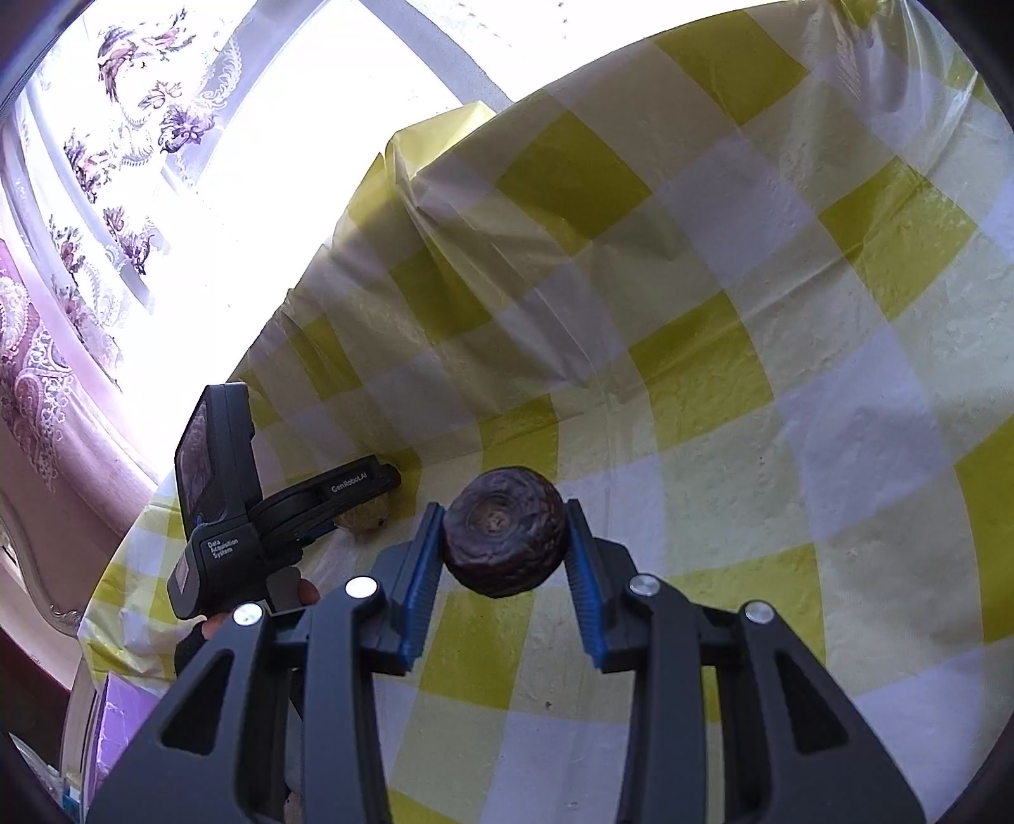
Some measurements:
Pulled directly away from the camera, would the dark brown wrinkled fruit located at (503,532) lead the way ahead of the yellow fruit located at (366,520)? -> no
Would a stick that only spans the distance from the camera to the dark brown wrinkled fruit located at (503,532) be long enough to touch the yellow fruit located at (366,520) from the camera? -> no
